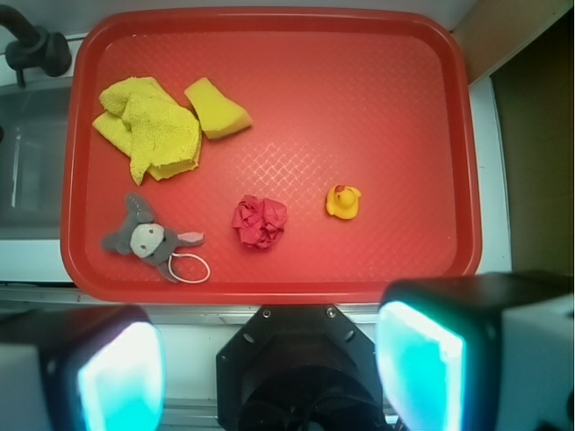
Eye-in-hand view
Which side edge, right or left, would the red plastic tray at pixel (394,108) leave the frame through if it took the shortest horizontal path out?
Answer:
Right
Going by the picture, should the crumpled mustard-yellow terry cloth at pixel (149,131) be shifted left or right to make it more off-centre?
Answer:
Left
